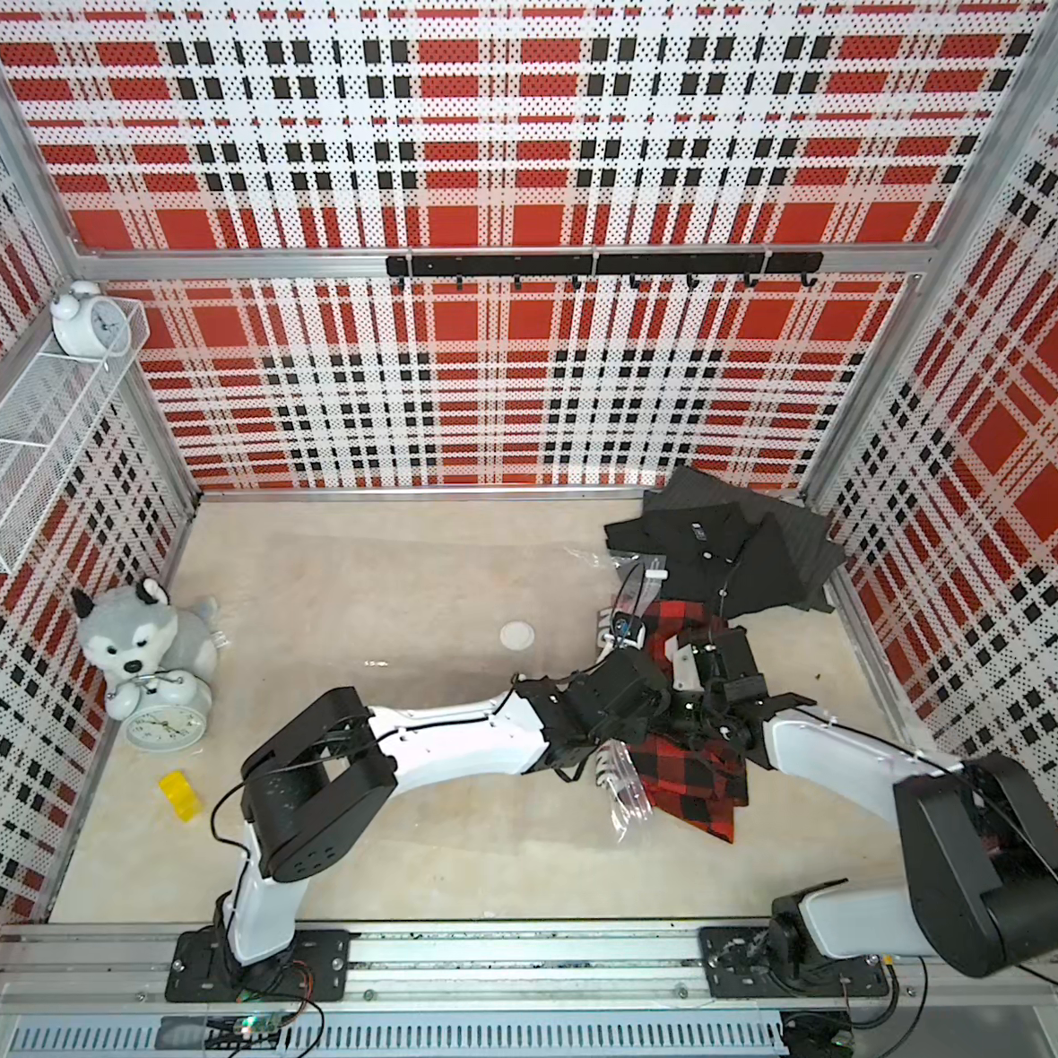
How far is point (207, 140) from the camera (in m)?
0.810
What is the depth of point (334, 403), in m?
1.143
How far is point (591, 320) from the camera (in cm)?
101.9
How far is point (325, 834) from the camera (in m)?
0.469
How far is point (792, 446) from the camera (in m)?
1.217
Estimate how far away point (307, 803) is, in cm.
49.2
